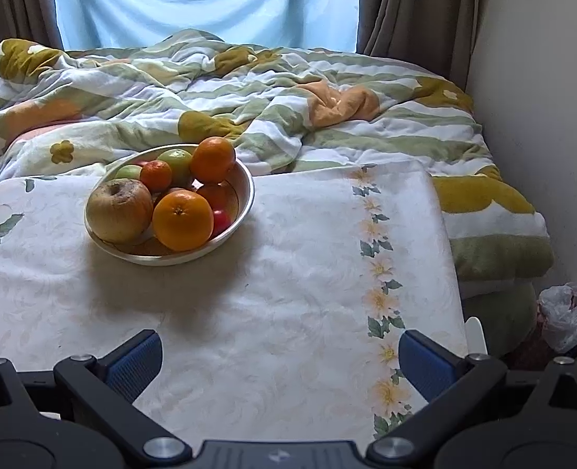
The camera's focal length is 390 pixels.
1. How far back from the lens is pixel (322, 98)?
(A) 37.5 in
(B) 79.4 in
A
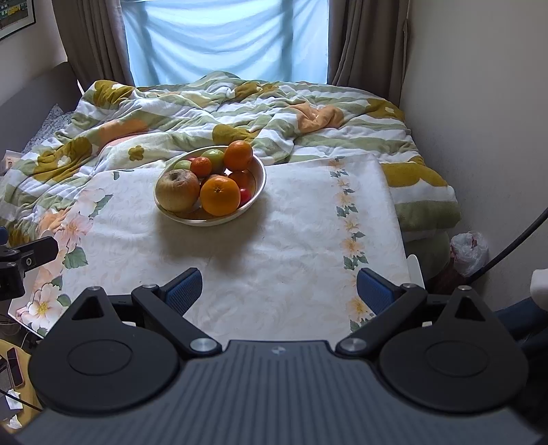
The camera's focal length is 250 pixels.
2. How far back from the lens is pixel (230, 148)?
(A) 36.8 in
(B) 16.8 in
B
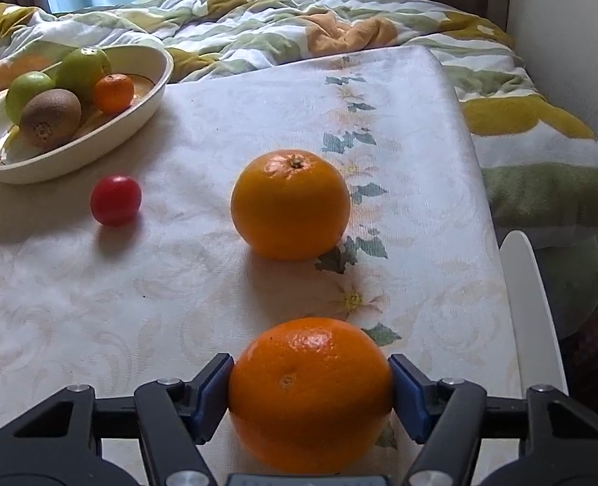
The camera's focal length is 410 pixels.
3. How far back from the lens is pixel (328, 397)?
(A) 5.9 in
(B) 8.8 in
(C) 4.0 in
C
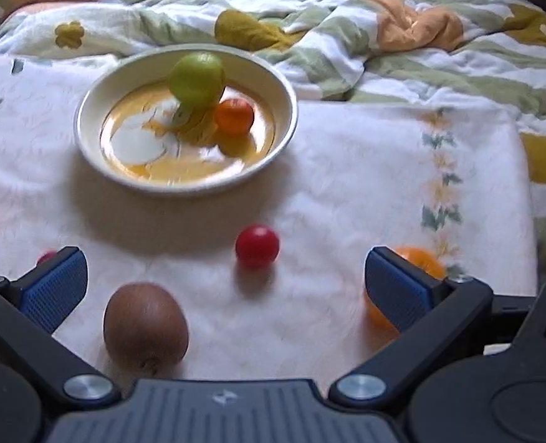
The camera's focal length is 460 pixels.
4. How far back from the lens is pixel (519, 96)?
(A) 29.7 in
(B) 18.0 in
A
